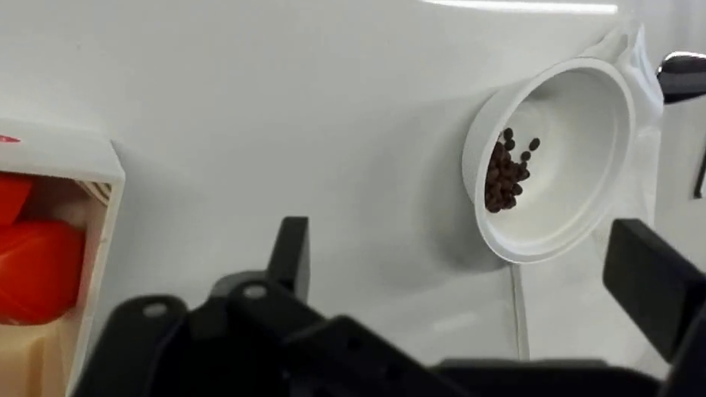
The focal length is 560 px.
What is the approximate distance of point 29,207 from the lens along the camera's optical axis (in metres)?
0.268

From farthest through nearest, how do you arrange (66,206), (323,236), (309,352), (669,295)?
(323,236)
(66,206)
(669,295)
(309,352)

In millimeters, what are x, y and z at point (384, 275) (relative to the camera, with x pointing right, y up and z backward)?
(24, -58, -418)

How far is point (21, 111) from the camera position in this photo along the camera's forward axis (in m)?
0.263

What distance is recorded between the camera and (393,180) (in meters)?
0.389

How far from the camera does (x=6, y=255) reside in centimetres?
23.5

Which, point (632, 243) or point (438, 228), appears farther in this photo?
point (438, 228)

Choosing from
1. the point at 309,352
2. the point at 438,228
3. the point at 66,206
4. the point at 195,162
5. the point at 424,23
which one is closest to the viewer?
the point at 309,352

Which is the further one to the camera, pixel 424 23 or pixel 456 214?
pixel 456 214

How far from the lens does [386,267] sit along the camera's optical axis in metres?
0.416

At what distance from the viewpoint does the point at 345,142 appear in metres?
0.358

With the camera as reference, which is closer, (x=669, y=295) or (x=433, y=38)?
(x=669, y=295)

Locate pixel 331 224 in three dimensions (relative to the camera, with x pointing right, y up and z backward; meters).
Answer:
(-0.015, -0.018, -0.377)

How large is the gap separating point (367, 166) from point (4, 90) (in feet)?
0.688

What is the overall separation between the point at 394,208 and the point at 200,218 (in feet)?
0.456

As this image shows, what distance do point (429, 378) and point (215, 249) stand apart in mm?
273

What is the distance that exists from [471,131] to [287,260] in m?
0.284

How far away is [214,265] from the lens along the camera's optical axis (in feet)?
1.129

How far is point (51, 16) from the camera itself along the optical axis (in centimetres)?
25.4

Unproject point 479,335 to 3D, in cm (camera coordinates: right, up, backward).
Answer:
(11.3, -12.2, -50.3)

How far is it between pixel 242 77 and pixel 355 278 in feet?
0.559

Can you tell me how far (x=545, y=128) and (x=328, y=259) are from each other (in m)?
0.204

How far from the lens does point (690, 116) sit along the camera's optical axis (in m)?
0.542
